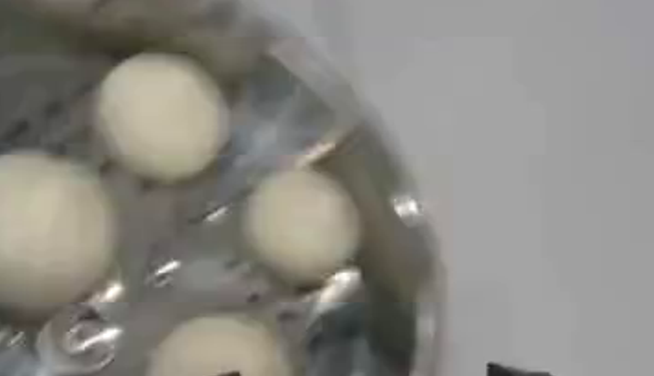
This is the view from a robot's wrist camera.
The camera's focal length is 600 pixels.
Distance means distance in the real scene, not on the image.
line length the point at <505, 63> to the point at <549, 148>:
0.102 m
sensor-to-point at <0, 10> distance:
0.314 m
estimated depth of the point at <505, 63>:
0.579 m
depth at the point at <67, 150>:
0.342 m
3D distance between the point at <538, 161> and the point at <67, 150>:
0.384 m
